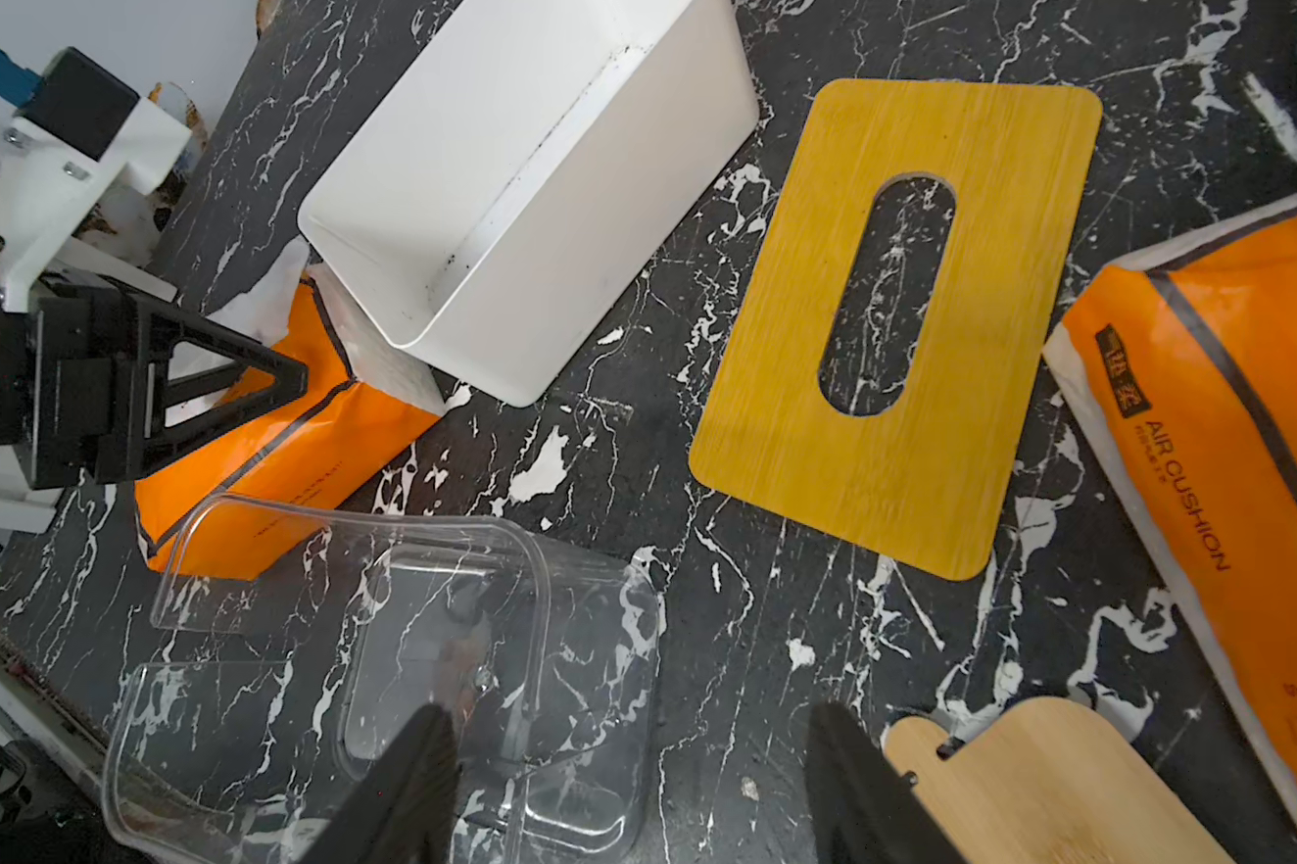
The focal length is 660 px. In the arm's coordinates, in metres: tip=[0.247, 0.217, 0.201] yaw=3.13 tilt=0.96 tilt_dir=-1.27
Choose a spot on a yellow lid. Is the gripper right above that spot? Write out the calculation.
Yellow lid: at (901, 324)
Spot straight below the gripper: (838, 705)
Gap right in the image ≈ 0.045 m
Gap up in the image ≈ 0.143 m
Image right, in the arm's axes = (cos(yaw), sin(yaw)) = (cos(3.13), sin(3.13)) = (-1.000, 0.012)
Image up, in the arm's axes = (-sin(yaw), cos(yaw)) = (-0.012, -1.000)
Move = gap right × image right + gap up × image up = 0.045 × (-1.000, 0.012) + 0.143 × (-0.012, -1.000) = (-0.047, -0.142) m
Goal = tip + move = (0.247, 0.217) + (-0.047, -0.142) = (0.200, 0.075) m
Length of the move = √((-0.047)² + (-0.142)²) = 0.150 m
Lined up (within 0.02 m)? 0.150 ≥ 0.02, so no
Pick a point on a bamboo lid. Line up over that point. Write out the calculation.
Bamboo lid: at (1073, 790)
Spot straight below the gripper: (838, 705)
Gap right in the image ≈ 0.072 m
Gap up in the image ≈ -0.022 m
Image right, in the arm's axes = (cos(yaw), sin(yaw)) = (cos(3.13), sin(3.13)) = (-1.000, 0.012)
Image up, in the arm's axes = (-sin(yaw), cos(yaw)) = (-0.012, -1.000)
Move = gap right × image right + gap up × image up = 0.072 × (-1.000, 0.012) + (-0.022) × (-0.012, -1.000) = (-0.072, 0.023) m
Goal = tip + move = (0.247, 0.217) + (-0.072, 0.023) = (0.175, 0.240) m
Length of the move = √((-0.072)² + 0.023²) = 0.076 m
Lined up before the move (within 0.02 m)? 0.076 ≥ 0.02, so no
